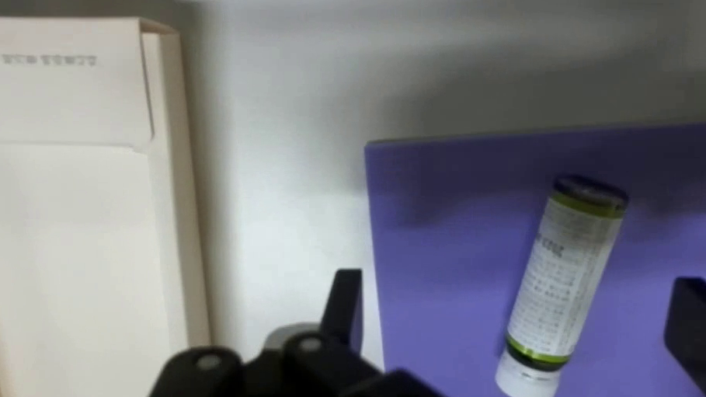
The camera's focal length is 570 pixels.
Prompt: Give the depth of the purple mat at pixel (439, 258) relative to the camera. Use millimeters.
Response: Roughly 202 mm from the viewpoint.

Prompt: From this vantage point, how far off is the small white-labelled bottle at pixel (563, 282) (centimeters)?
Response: I'd say 18.4 cm.

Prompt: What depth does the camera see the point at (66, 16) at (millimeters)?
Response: It's 193 mm away.

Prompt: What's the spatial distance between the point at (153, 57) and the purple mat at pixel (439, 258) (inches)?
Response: Roughly 4.4 in.

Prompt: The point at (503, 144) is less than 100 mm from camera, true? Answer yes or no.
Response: no

